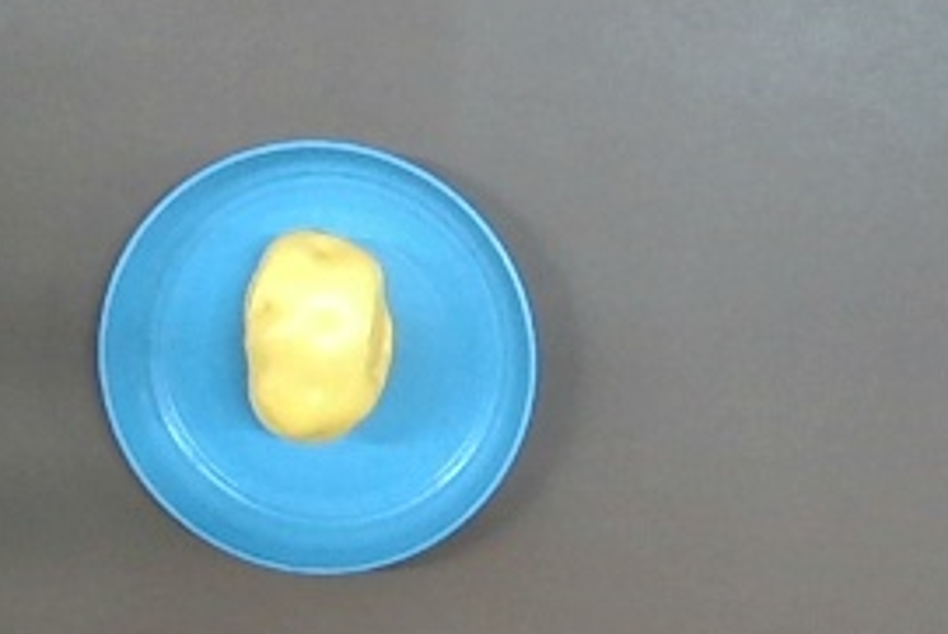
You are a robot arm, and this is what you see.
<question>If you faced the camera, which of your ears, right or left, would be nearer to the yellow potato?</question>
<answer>right</answer>
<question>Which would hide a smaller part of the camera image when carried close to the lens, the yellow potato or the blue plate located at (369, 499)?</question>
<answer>the yellow potato</answer>
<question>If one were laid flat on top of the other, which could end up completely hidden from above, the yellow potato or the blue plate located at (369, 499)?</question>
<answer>the yellow potato</answer>
